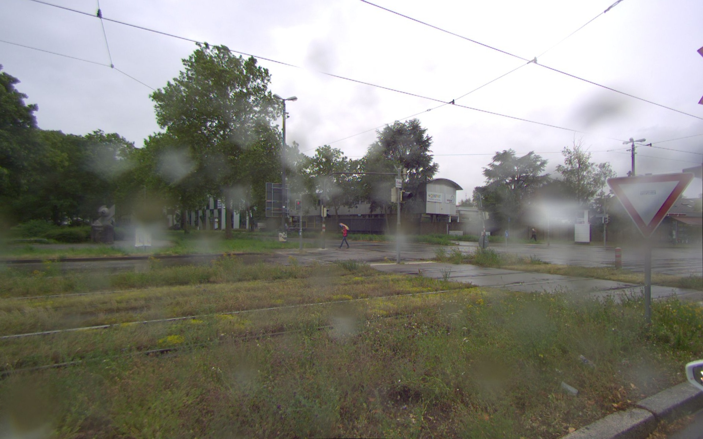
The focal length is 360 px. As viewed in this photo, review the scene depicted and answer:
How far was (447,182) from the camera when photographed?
6355cm

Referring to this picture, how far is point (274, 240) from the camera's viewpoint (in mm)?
28458

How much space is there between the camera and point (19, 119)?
74.0 ft

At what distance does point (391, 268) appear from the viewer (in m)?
11.3

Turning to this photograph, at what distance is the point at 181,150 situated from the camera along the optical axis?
31416 millimetres

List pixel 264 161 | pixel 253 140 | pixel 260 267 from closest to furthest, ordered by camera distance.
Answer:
pixel 260 267
pixel 253 140
pixel 264 161

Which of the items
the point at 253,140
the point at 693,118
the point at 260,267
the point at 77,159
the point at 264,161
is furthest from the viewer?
the point at 77,159

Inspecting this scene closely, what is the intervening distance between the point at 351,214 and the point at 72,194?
43862 mm

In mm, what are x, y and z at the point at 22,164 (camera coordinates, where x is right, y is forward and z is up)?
(-21149, 22959, 3563)

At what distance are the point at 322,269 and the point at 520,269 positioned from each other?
6607 mm

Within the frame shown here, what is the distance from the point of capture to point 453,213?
2788 inches

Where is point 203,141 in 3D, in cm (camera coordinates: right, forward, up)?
(-1475, 3516, 754)

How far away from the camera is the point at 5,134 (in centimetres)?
2177

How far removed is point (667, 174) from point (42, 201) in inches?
2226

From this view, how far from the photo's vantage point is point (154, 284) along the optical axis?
8.58 m

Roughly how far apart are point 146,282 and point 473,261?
37.0 ft

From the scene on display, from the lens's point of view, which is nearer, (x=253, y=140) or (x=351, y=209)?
(x=253, y=140)

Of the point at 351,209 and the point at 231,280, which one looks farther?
the point at 351,209

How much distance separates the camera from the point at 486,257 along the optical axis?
1481 centimetres

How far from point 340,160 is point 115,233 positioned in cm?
3247

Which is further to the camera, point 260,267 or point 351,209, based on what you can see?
point 351,209

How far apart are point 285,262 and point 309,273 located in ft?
4.23

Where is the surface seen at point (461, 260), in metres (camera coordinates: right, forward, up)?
(4.33, 14.49, -1.49)
